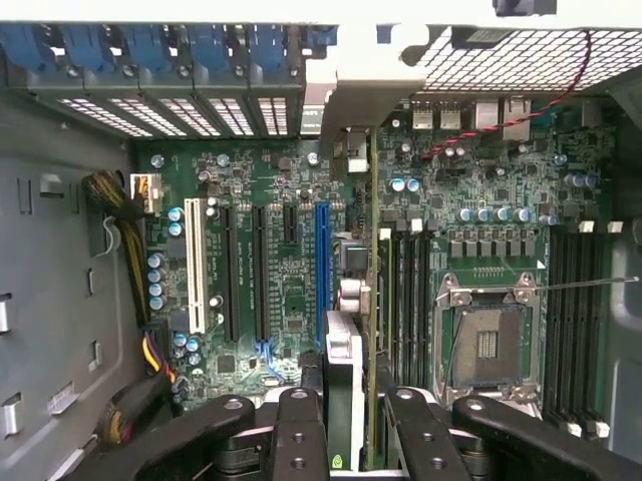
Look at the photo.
measured distance the spot at 193,459 to the spot at 617,111 (inches) ... 12.4
measured distance the motherboard @ 292,312 to the graphics card @ 343,385 (inches) ... 5.7
measured distance the spot at 608,80 to the spot at 164,99 (inches) ... 8.9
measured distance the spot at 536,88 to the spot at 228,92 (inches) ... 6.9
the spot at 536,88 depth from viewpoint (inches) ... 8.8
